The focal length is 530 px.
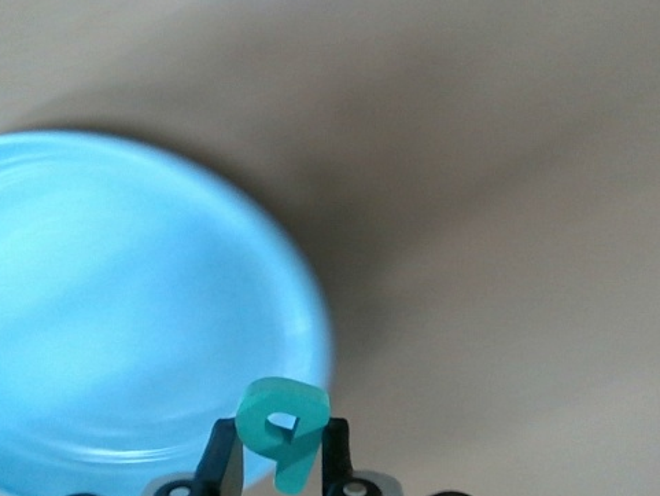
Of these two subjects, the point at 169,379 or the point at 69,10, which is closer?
the point at 69,10

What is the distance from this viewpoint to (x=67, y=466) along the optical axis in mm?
260

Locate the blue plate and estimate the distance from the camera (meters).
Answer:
(63,311), 0.228 meters

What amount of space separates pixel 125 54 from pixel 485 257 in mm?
168

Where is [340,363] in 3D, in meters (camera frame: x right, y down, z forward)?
(0.005, 0.056, 0.257)

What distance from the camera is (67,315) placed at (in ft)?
0.75

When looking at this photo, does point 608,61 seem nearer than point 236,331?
Yes

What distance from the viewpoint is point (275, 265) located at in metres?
0.22

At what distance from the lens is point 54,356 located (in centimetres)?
23.8

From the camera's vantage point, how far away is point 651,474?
306 mm

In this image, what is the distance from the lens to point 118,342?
0.24 metres

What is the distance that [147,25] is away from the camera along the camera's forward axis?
0.612ft

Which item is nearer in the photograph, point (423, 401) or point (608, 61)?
point (608, 61)

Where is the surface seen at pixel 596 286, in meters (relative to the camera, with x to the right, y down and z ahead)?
(0.123, 0.018, 0.248)

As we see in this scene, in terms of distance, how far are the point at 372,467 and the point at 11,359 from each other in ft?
0.62

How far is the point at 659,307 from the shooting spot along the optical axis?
256 mm

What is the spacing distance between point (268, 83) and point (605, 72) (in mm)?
129

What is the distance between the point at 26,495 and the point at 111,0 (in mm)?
229
